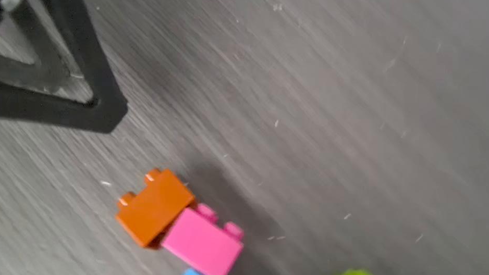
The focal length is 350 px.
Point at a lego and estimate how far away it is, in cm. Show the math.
Location: (203, 244)
Edge pixels: (176, 220), (234, 260)
Size in the image = sqrt((234 - 176)^2 + (260 - 220)^2) = 70 px
Actual size: about 3.2 cm
Depth = focal length * actual size / size in the image = 350 * 3.2 / 70 = 16.0 cm
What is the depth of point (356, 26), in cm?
24.0
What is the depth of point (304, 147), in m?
0.211
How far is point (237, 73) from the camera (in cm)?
21.9
